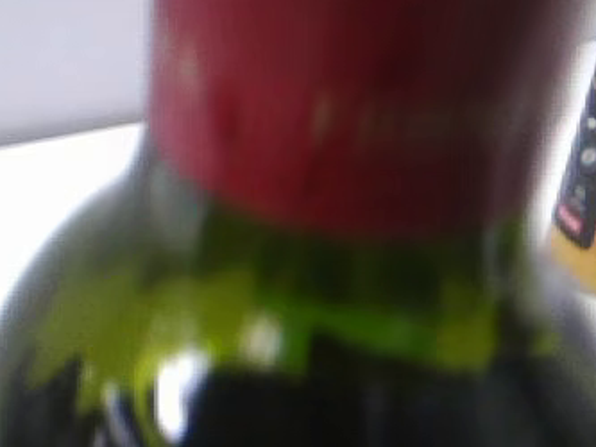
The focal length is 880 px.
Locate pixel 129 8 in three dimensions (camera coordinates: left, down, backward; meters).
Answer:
(0.079, -0.101, -0.401)

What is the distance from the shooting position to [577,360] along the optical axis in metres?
0.10

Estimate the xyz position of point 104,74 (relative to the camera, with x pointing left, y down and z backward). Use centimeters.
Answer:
(9.3, -7.1, -41.1)

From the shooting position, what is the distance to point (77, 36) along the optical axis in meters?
0.40

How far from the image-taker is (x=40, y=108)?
0.40 m

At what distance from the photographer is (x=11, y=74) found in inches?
15.16

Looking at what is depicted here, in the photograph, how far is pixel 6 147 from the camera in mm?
396

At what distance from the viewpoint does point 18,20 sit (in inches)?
14.79

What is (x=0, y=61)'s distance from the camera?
0.38m

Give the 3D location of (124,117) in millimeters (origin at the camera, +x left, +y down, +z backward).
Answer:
(86, -53, -428)

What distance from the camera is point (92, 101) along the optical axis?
1.362 ft

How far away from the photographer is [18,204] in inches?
13.84
